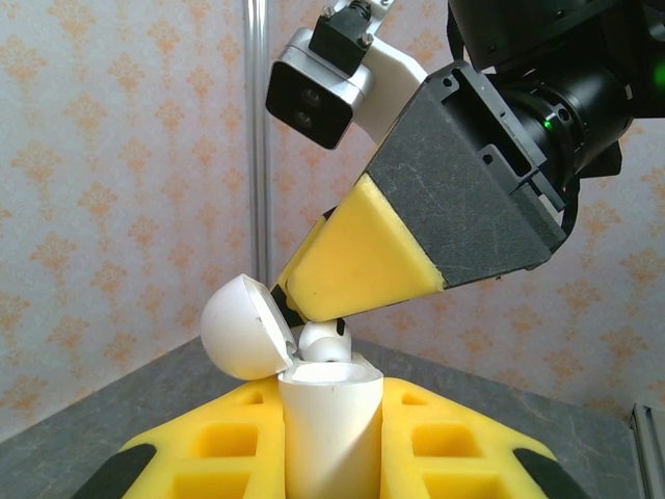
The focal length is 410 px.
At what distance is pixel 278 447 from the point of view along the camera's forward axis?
63 mm

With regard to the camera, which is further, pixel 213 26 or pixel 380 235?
pixel 213 26

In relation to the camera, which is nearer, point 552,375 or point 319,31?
point 319,31

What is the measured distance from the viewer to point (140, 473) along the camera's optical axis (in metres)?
0.055

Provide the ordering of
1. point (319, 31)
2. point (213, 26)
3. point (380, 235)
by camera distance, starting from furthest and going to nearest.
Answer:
point (213, 26) > point (319, 31) > point (380, 235)

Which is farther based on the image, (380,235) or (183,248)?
(183,248)

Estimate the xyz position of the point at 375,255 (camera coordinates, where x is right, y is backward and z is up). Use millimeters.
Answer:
(13, -108, -1)

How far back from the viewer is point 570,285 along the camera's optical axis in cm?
63.3

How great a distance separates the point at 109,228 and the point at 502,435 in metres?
0.677

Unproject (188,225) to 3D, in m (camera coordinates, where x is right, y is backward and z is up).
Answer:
(-0.259, -0.762, 0.047)

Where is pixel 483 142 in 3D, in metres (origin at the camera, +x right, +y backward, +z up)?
(0.048, -0.126, 0.033)

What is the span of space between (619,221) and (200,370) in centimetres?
68.5

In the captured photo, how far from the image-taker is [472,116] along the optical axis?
0.128 metres

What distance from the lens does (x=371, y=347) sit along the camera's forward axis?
770 millimetres

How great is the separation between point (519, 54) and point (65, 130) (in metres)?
0.584

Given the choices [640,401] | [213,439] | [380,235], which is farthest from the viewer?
[640,401]

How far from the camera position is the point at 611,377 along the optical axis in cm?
63.4

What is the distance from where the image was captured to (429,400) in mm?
77

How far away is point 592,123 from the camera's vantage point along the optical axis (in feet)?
0.586

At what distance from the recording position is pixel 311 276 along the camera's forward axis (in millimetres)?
116

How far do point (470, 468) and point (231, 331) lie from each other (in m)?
0.044

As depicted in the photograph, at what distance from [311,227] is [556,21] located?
704 mm

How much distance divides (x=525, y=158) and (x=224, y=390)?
2.000ft
